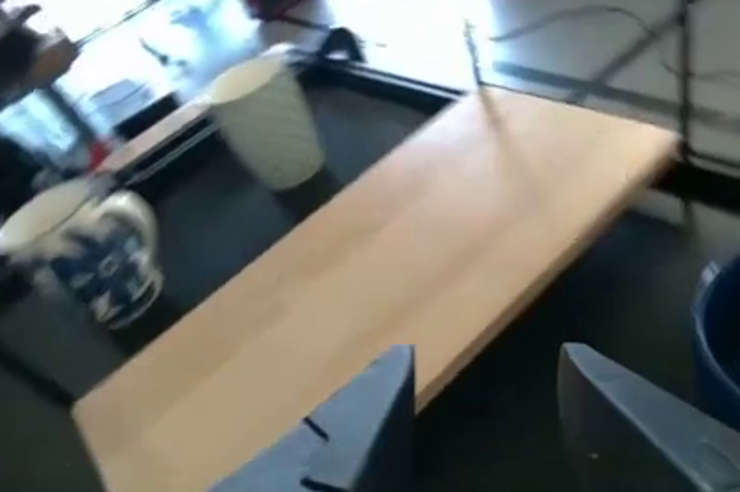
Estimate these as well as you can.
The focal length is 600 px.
Query: I need the distance between the fingertips and the blue-flowered mug at (74, 237).
Result: Around 41.3 cm
